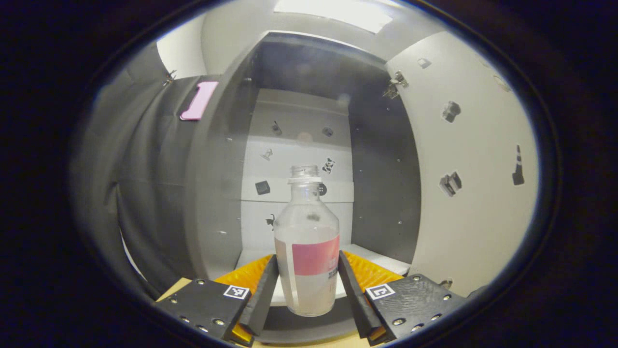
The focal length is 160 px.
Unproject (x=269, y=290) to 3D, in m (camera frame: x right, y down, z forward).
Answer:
(-0.030, 0.101, 0.086)

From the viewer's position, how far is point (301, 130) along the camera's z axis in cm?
51.8

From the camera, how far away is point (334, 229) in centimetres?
11.2

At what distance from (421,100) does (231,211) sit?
0.50 m

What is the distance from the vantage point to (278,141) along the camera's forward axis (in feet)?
1.59

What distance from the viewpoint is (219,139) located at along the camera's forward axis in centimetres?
18.1

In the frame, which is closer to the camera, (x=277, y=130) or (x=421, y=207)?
(x=421, y=207)

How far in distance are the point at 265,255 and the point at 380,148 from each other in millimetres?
476

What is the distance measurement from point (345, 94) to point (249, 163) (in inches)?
18.39

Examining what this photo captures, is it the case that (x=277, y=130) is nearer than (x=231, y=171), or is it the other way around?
(x=231, y=171)

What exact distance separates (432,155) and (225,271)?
439 mm

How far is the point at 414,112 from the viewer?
0.26 m

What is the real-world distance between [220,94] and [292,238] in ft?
0.62

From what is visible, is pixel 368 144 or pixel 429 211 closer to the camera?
pixel 429 211

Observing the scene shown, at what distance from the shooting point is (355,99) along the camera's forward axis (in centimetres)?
52.6

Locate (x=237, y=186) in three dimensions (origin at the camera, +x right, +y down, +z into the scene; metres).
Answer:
(-0.178, 0.031, 0.361)

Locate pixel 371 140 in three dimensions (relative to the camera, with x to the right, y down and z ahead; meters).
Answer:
(0.196, -0.124, 0.445)

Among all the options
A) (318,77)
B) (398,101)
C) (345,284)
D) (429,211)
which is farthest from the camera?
(318,77)

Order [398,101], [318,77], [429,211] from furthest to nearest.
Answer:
[318,77]
[398,101]
[429,211]

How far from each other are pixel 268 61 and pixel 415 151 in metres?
0.48

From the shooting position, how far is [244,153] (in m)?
0.42

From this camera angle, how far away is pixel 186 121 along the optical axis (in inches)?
22.40

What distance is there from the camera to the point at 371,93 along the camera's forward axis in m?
0.43
